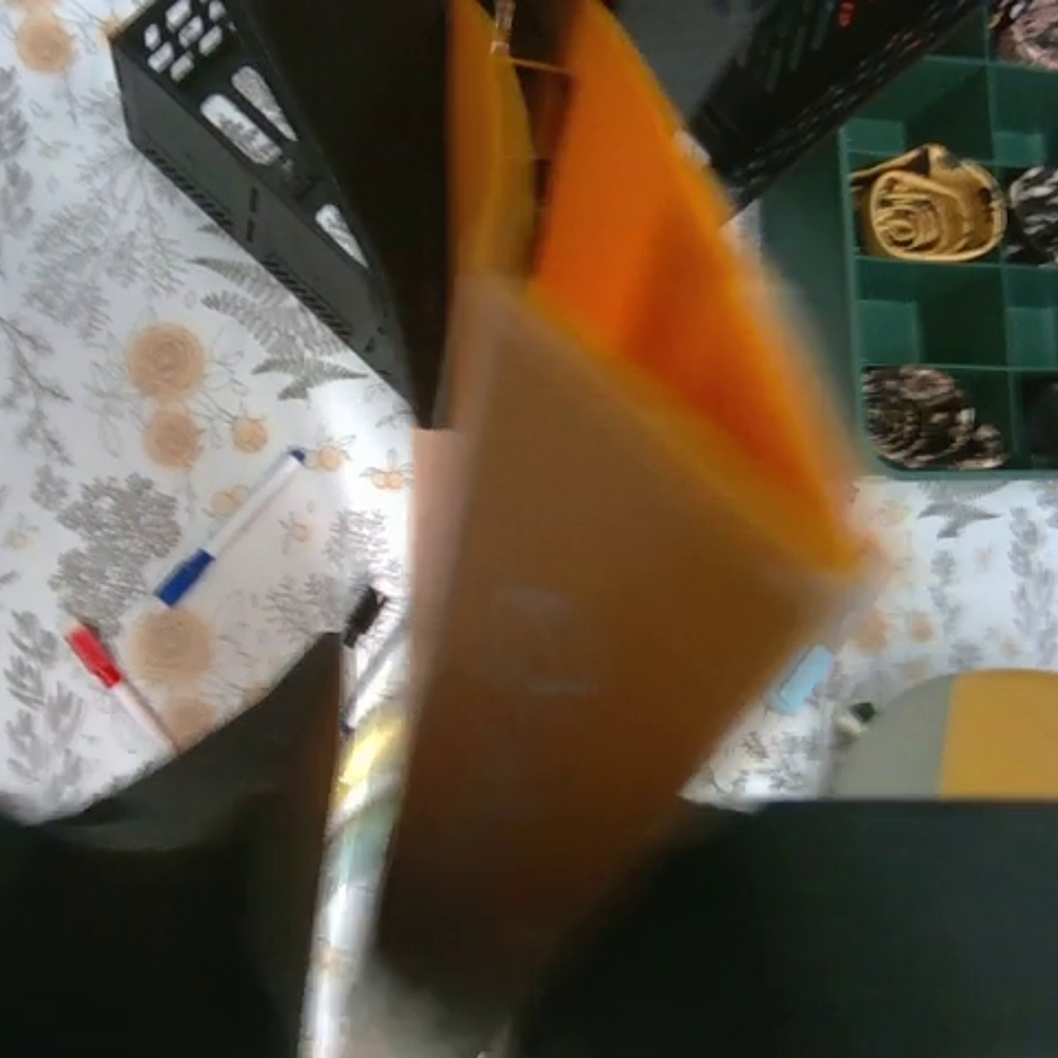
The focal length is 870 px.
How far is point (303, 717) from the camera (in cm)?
10.1
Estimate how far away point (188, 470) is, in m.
0.448
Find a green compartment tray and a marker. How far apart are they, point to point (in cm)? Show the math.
Green compartment tray: pixel (1006, 325), depth ≈ 48.4 cm
Marker: pixel (186, 574), depth ≈ 43.6 cm
Difference across the image ≈ 47.0 cm
Depth difference = 48.4 − 43.6 = 4.8 cm
Distance = √(difference across the image² + depth difference²) = √(47.0² + 4.8²) = 47.2 cm
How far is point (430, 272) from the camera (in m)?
0.109
